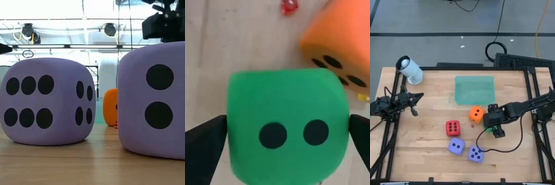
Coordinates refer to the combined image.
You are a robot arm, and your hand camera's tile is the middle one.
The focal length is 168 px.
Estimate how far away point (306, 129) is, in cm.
9.2
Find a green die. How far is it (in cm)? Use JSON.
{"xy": [285, 130], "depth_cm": 9.1}
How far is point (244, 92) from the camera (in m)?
0.090
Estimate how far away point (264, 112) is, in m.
0.089
